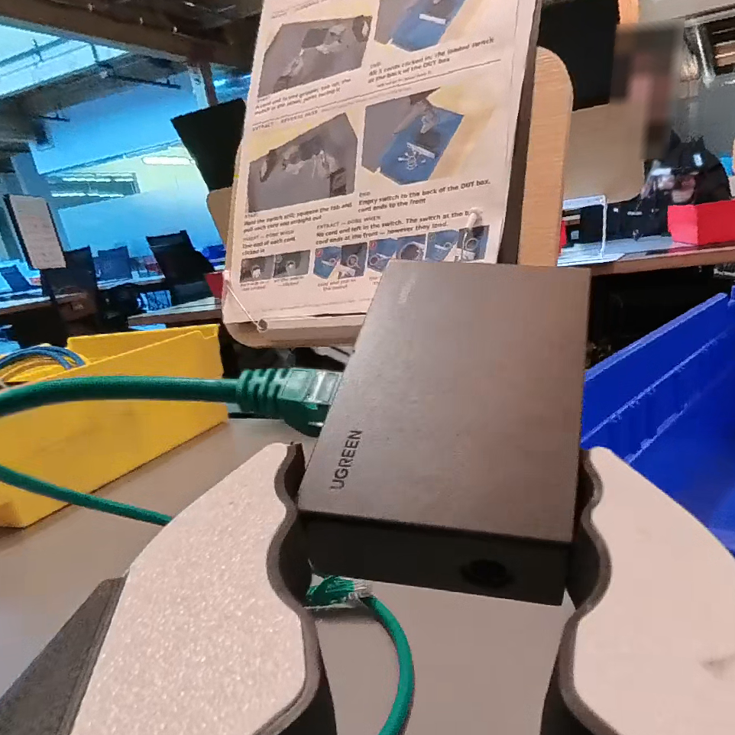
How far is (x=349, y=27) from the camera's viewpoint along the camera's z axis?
25.94 inches

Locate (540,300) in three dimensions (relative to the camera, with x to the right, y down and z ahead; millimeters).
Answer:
(41, -15, 146)

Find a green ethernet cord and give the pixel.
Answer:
(103, 389)

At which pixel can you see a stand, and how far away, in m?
(542,163), 0.512 m

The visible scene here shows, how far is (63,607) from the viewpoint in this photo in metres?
0.353

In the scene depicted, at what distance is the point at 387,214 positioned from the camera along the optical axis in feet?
1.887

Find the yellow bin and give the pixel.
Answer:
(24, 472)

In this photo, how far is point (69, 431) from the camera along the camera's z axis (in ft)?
1.710

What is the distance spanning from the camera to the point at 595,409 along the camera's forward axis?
0.888ft

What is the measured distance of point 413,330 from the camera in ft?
0.477

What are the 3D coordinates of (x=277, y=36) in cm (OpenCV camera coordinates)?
(-8.1, -31.8, 70.9)

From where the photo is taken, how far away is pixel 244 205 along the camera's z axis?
0.671m

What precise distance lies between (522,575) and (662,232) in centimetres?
224.2

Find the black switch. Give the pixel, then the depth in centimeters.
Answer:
(461, 416), 12.4 centimeters

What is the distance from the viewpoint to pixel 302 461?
12.4 centimetres
